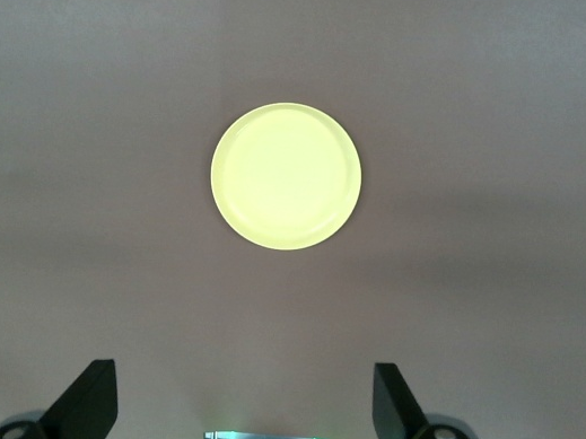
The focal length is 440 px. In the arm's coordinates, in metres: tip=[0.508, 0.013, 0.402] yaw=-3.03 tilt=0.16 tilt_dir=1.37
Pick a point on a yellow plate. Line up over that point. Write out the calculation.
Yellow plate: pixel (287, 167)
Going straight down, the gripper lands at: (282, 176)
Error right in the image ≈ 0.006 m
Error up in the image ≈ 0.011 m
Image right, in the arm's axes = (cos(yaw), sin(yaw)) = (cos(-3.03), sin(-3.03)) = (-0.994, -0.111)
Image up, in the arm's axes = (-sin(yaw), cos(yaw)) = (0.111, -0.994)
Move = error right × image right + error up × image up = 0.006 × (-0.994, -0.111) + 0.011 × (0.111, -0.994) = (-0.005, -0.012) m
Goal = tip + move = (0.508, 0.013) + (-0.005, -0.012) = (0.503, 0.001) m
Length of the move = √((-0.005)² + (-0.012)²) = 0.013 m
Lined up before moving (within 0.02 m)? 0.013 < 0.02, so yes
